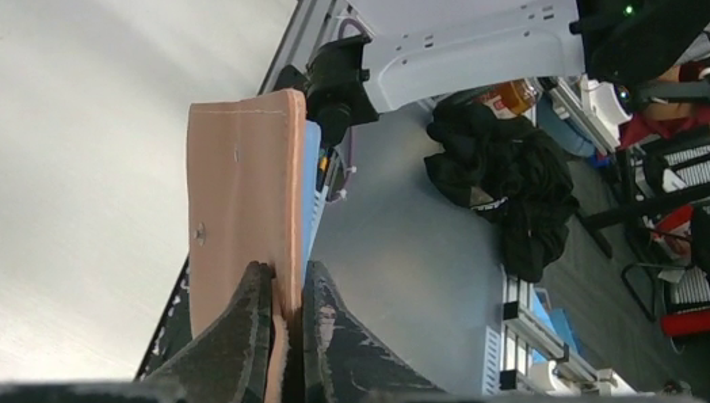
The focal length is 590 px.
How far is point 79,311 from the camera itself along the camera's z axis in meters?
0.45

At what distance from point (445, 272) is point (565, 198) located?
288mm

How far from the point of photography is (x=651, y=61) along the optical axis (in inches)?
19.79

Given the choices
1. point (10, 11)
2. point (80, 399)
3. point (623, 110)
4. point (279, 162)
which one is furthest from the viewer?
point (623, 110)

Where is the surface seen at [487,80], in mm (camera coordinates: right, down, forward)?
(121, -112, 559)

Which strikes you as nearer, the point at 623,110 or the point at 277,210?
the point at 277,210

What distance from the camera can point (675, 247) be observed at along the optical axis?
434.5cm

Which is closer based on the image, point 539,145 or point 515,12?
point 515,12

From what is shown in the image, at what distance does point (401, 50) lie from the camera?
1.848 ft

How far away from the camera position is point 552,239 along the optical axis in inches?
39.96

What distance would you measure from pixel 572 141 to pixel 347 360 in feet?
5.24

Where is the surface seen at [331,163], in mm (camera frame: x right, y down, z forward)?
(-31, -47, 721)

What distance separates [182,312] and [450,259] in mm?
460

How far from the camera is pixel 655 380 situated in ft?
12.42

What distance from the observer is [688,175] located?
434.5 cm

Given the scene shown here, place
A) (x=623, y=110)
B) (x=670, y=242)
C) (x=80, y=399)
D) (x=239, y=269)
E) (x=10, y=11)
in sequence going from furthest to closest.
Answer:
(x=670, y=242)
(x=623, y=110)
(x=10, y=11)
(x=239, y=269)
(x=80, y=399)

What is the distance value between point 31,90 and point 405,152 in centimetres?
53.2

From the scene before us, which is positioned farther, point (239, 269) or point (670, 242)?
point (670, 242)

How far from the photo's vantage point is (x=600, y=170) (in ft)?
14.49

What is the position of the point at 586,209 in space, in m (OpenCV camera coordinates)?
(1.481, 0.052, 3.958)

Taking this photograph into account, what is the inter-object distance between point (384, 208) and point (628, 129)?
1.10 meters

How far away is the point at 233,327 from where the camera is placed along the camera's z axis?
97 millimetres
